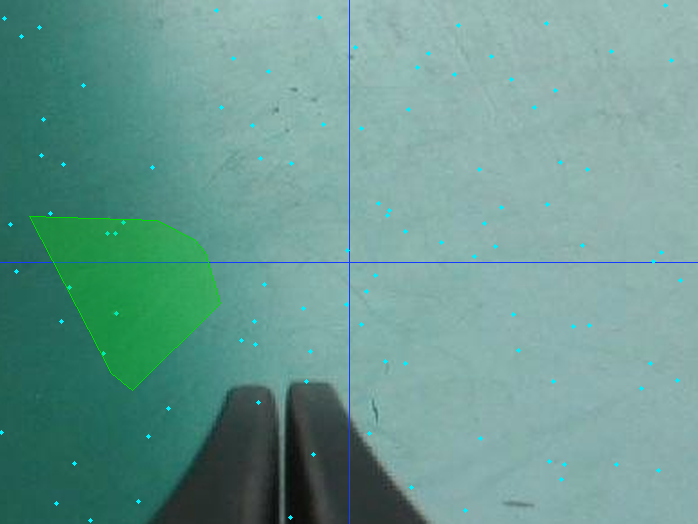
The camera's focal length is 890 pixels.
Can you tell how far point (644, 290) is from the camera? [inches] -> 12.6 inches.
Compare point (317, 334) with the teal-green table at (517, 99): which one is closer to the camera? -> Point (317, 334).
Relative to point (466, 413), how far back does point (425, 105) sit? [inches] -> 2.9 inches.
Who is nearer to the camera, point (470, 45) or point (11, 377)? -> Point (11, 377).
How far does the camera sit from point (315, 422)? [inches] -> 4.1 inches.
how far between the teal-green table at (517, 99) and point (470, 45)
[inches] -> 1.4 inches.
